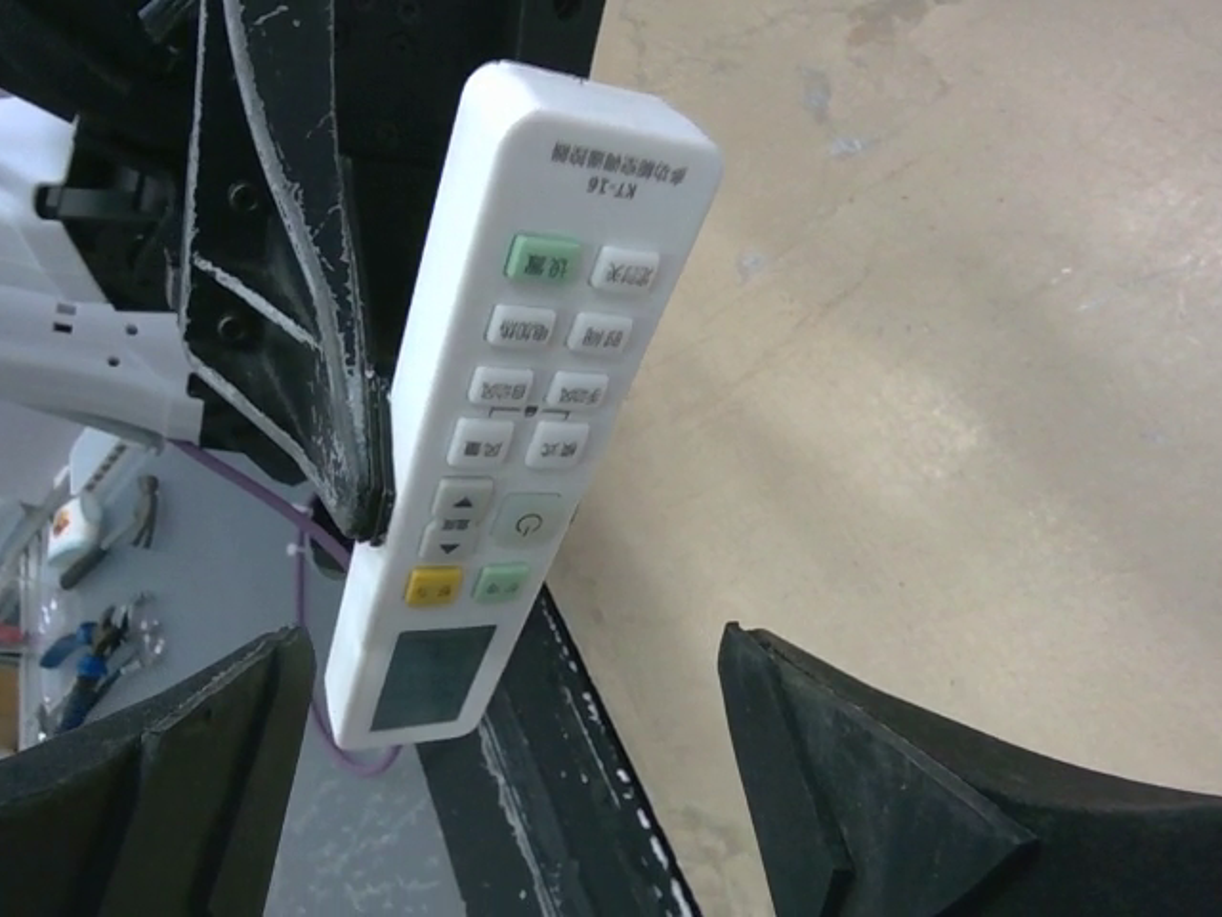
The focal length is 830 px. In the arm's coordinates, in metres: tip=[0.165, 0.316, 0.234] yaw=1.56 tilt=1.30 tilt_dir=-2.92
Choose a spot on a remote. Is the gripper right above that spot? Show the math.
Remote: pixel (581, 167)
Spot straight below the gripper: (907, 718)
Error right in the image ≈ 0.047 m, ignoring height (the point only appears left of the landing spot because of the viewpoint)
Error up in the image ≈ 0.046 m
Image right, in the arm's axes = (cos(yaw), sin(yaw)) = (cos(1.56), sin(1.56)) = (0.011, 1.000)
Image up, in the arm's axes = (-sin(yaw), cos(yaw)) = (-1.000, 0.011)
Move = error right * image right + error up * image up = 0.047 * (0.011, 1.000) + 0.046 * (-1.000, 0.011) = (-0.045, 0.048) m
Target = tip + move = (0.165, 0.316) + (-0.045, 0.048) = (0.120, 0.364) m
Distance to move = sqrt((-0.045)^2 + 0.048^2) = 0.066 m
Lined up (within 0.02 m)? 0.066 >= 0.02, so no
